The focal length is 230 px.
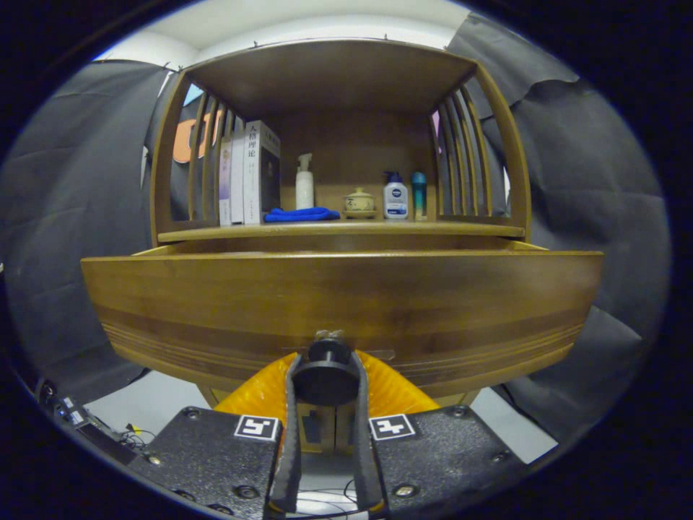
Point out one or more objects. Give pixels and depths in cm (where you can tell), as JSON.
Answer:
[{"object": "round black drawer knob", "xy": [324, 373]}, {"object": "small lidded pot", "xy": [359, 204], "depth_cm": 51.5}, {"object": "slim teal bottle", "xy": [418, 195], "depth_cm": 56.5}, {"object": "blue cloth", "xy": [302, 214], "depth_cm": 45.7}, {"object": "countertop", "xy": [481, 230], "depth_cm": 25.7}, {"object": "white pump bottle", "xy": [304, 185], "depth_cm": 53.4}]

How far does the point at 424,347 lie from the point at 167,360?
22.6cm

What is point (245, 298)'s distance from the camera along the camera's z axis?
13.9cm

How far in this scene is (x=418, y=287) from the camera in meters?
0.143

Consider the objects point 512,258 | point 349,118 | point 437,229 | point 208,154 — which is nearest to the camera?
point 512,258

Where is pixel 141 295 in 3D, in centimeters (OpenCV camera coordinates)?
(-18.4, 3.6, 14.5)

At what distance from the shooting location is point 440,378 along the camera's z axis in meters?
0.155

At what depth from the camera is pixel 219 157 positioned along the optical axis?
40.4 centimetres

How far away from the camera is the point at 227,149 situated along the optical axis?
15.81 inches

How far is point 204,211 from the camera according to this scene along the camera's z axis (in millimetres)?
394

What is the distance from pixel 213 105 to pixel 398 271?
0.548 m

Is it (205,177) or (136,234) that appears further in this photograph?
(136,234)

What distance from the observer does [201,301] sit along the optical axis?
0.142m

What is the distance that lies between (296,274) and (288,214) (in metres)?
0.351

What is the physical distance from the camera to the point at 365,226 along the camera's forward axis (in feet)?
0.816

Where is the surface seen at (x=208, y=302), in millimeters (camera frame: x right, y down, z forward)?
(-97, 34, 142)

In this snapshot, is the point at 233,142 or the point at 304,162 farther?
the point at 304,162

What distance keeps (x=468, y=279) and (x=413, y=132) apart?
1.910ft
